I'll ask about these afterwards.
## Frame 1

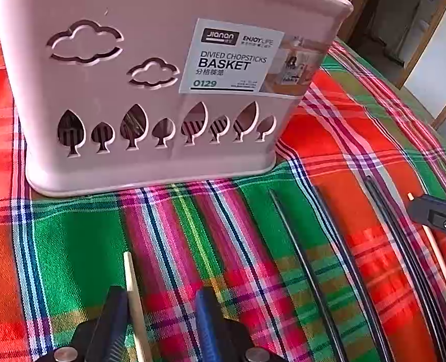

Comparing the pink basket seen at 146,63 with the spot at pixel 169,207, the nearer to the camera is the pink basket seen at 146,63.
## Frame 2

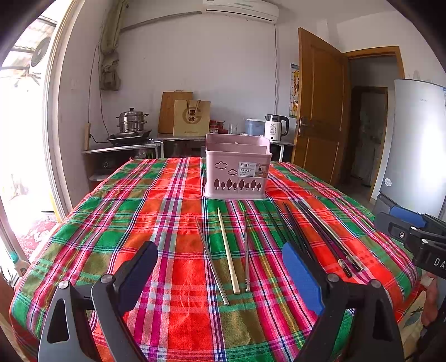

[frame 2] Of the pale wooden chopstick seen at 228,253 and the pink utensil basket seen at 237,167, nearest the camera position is the pale wooden chopstick.
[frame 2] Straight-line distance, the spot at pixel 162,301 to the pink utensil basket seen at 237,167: 11.5 inches.
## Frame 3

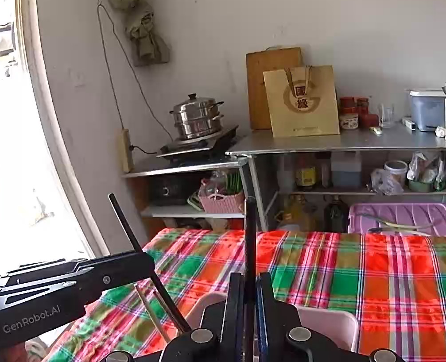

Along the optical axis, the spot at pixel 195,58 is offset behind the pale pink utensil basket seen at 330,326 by 53.1 inches.
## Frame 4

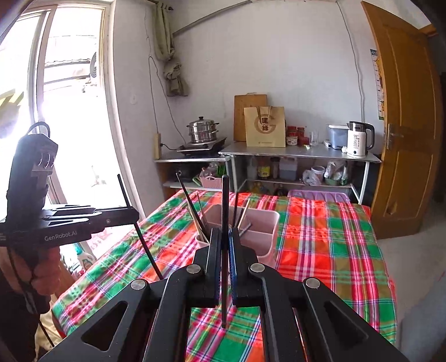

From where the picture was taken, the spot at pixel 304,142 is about 53.1 inches away.
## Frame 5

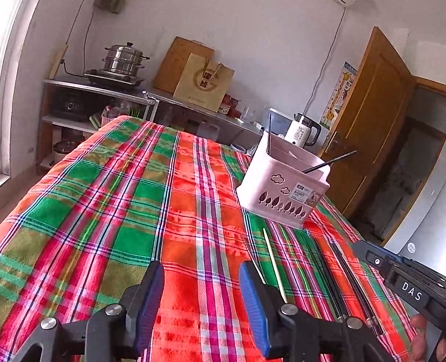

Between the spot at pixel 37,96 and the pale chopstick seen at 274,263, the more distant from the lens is the spot at pixel 37,96.
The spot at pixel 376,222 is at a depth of 129.4 inches.
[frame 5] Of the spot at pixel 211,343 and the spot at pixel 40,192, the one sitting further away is the spot at pixel 40,192.
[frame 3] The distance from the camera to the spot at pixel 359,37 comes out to 44.4 inches.
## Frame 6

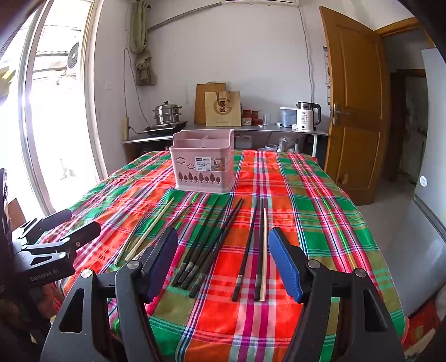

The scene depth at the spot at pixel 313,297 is 2.0 inches.
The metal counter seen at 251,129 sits 49.1 inches from the camera.
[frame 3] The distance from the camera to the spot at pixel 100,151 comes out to 52.1 inches.
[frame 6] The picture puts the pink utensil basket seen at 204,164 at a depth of 15.3 inches.
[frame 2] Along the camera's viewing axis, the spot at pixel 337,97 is 49.8 inches out.
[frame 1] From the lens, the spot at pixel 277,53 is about 4.9 inches away.
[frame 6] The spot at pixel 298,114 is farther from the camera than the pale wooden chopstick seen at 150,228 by 34.4 inches.
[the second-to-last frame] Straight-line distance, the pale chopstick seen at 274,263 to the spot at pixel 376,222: 159.5 inches.
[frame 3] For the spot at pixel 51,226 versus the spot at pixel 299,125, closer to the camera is the spot at pixel 299,125.
